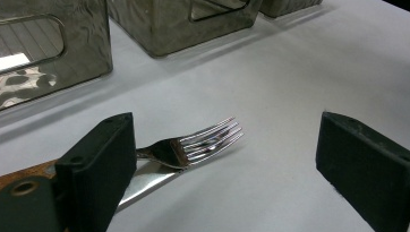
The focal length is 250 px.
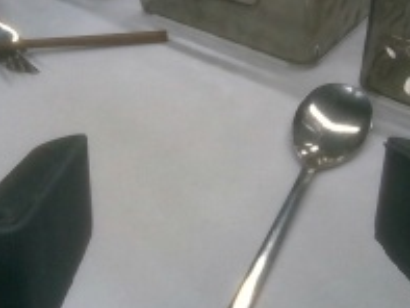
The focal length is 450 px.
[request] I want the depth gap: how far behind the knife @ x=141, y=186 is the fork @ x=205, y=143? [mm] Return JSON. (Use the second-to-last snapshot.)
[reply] {"estimate_mm": 28}
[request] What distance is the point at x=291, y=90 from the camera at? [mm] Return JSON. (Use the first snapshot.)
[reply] {"estimate_mm": 235}
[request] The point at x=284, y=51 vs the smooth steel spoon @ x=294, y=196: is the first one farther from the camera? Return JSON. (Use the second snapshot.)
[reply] {"estimate": true}
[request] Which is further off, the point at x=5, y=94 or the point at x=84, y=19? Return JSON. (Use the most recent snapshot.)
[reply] {"estimate": "point at x=84, y=19"}
